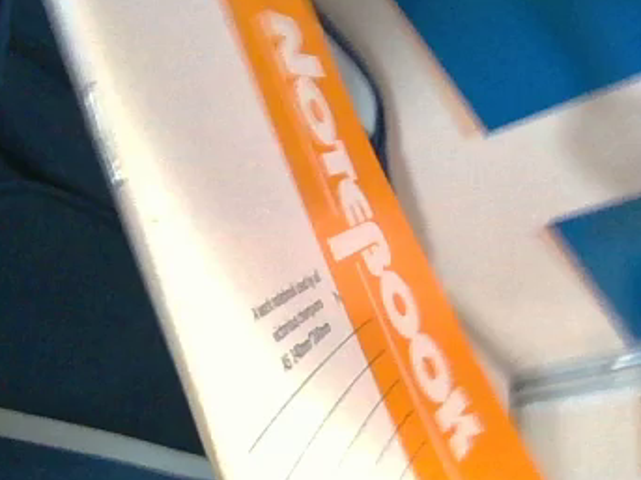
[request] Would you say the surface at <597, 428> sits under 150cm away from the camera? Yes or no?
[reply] yes
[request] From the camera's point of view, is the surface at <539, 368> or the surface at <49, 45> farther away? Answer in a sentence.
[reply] Between the surface at <49, 45> and the surface at <539, 368>, the greater distance from the camera belongs to the surface at <539, 368>.
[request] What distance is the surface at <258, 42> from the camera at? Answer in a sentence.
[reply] The surface at <258, 42> lies at roughly 17.1cm from the camera.
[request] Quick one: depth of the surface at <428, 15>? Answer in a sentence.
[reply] The surface at <428, 15> appears at a camera distance of 50.3cm.
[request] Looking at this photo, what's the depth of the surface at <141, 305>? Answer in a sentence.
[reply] The distance from the camera to the surface at <141, 305> is 32.4cm.
